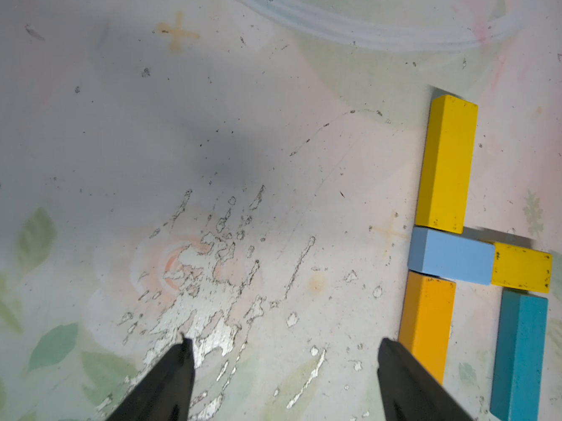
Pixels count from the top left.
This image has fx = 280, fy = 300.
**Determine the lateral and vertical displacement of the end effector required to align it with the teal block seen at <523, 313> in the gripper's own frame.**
Right by 17.7 cm and down by 8.9 cm

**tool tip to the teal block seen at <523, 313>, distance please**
~21.6 cm

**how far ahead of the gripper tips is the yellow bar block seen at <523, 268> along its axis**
~10.1 cm

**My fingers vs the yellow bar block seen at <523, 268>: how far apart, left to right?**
Right by 17.7 cm

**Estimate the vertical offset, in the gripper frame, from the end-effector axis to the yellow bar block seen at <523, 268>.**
Down by 6.0 cm

